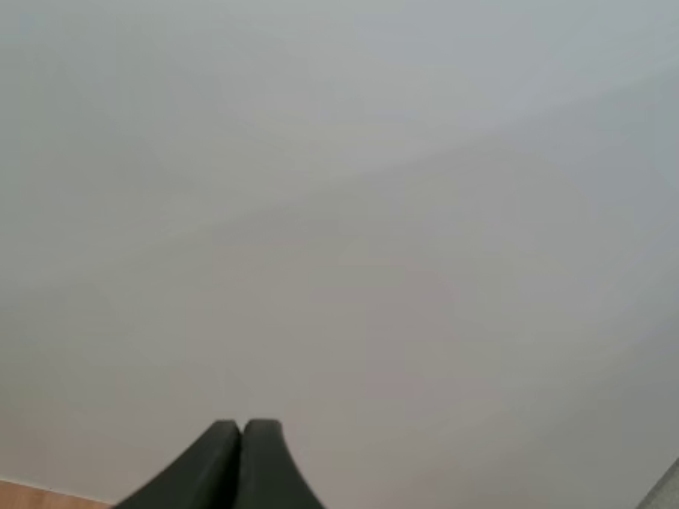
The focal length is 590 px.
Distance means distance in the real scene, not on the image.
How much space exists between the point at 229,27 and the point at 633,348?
37.1 centimetres

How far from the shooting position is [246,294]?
0.418m

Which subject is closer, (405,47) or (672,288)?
(405,47)

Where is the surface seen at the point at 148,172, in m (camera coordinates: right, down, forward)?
(-0.124, -0.053, 0.374)

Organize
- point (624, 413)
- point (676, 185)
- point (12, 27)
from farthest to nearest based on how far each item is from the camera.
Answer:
1. point (624, 413)
2. point (676, 185)
3. point (12, 27)

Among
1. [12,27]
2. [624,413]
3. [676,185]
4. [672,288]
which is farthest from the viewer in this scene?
[624,413]

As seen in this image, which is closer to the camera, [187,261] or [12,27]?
[12,27]

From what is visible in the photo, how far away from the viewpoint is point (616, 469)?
515mm

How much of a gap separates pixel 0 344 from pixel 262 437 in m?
0.412

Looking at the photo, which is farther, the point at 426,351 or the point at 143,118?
the point at 426,351

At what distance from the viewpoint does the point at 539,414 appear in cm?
48.1

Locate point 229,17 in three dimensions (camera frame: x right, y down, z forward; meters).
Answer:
(-0.063, -0.135, 0.335)

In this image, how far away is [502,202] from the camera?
393 millimetres

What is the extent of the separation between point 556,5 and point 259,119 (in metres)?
0.182

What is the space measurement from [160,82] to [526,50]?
0.216 meters

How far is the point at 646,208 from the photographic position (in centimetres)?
40.1

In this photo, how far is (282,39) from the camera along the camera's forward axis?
1.120 ft

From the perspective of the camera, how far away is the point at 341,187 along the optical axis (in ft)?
1.259

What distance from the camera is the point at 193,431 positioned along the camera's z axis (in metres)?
0.479

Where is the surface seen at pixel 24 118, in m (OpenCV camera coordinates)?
(-0.195, -0.085, 0.356)

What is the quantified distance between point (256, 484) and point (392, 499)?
48.3 centimetres

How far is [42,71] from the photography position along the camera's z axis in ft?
1.127

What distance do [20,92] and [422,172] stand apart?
9.96 inches
